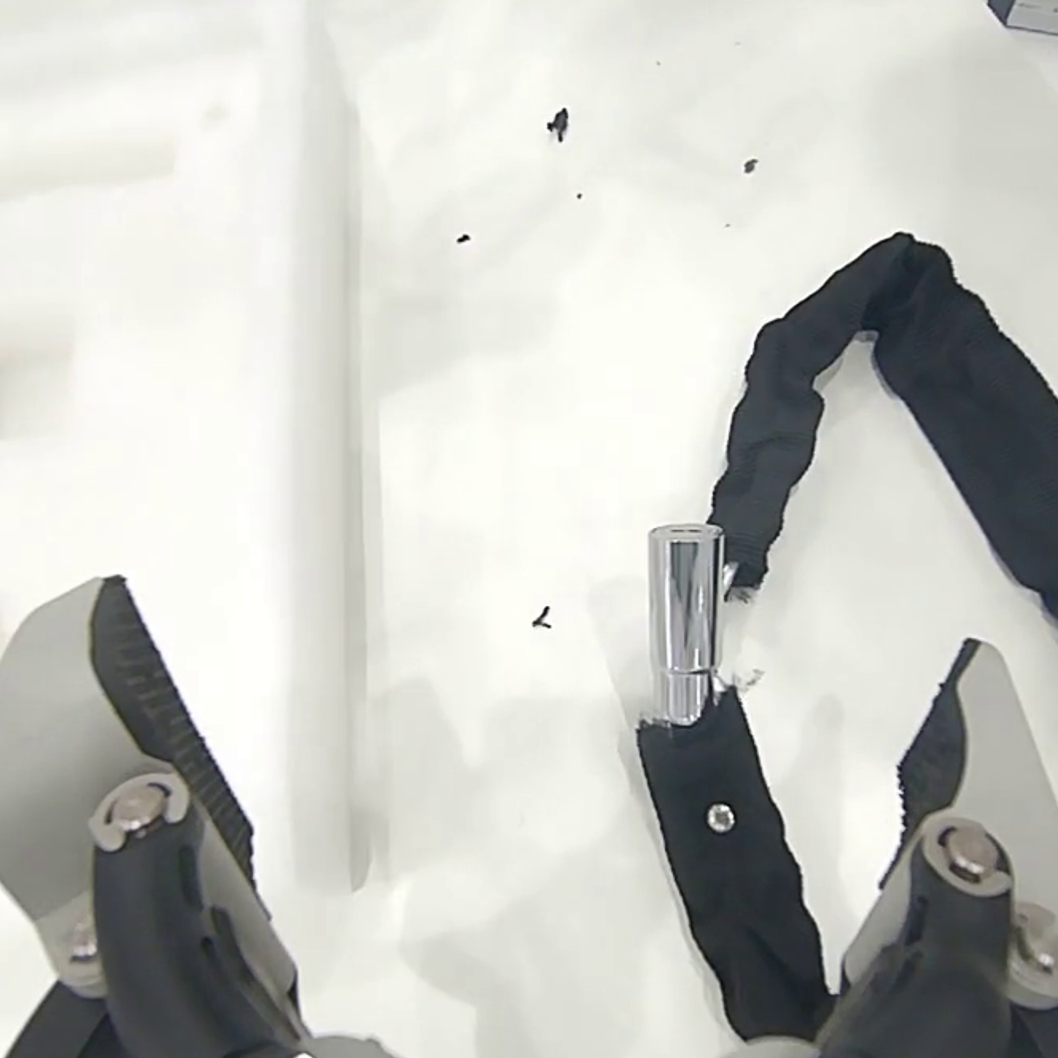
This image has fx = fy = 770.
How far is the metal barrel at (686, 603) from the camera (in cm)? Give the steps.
True size ≈ 5.1 cm
Edge pixels: (682, 726), (689, 524)
Size in the image = sqrt((689 - 682)^2 + (726 - 524)^2) = 202 px
Depth = focal length * true size / size in the image = 770 * 5.1 / 202 = 19.4 cm
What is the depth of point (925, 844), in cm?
8.6
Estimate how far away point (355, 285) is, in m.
0.268
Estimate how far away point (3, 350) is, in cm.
23.9
